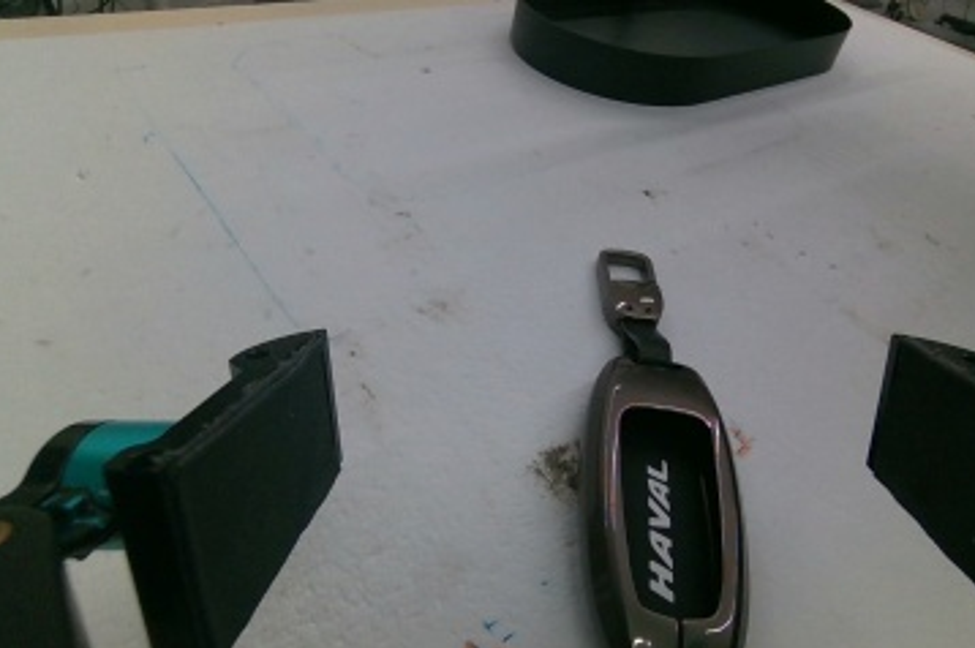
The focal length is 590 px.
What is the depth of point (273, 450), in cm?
7.4
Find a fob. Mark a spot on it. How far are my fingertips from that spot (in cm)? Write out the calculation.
Where the fingertips would meet: pixel (595, 366), depth: about 11.4 cm
Fob: pixel (657, 477), depth: about 15.8 cm
Forward = object depth - fingertip depth = 15.8 - 11.4 = 4.4 cm
Right of the fingertips: about 2.1 cm
Down from the fingertips: about 3.3 cm
Distance = sqrt(forward^2 + right^2 + down^2) = sqrt(4.4^2 + 2.1^2 + 3.3^2) = 5.9 cm
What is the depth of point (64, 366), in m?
0.167
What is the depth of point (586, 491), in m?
0.152
